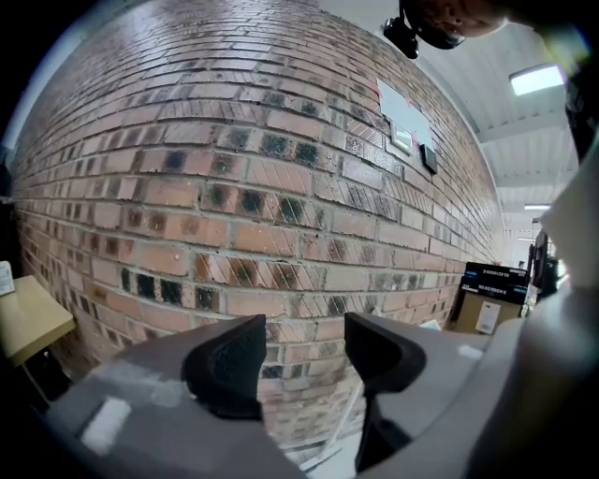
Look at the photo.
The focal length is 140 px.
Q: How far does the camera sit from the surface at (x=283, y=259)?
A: approximately 24.9 cm
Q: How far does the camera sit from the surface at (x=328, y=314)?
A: approximately 28.1 cm
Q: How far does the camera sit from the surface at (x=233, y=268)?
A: approximately 22.5 cm
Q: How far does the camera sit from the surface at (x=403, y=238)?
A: approximately 33.2 cm
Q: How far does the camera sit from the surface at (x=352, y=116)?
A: approximately 27.1 cm
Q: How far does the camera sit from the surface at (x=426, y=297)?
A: approximately 39.2 cm
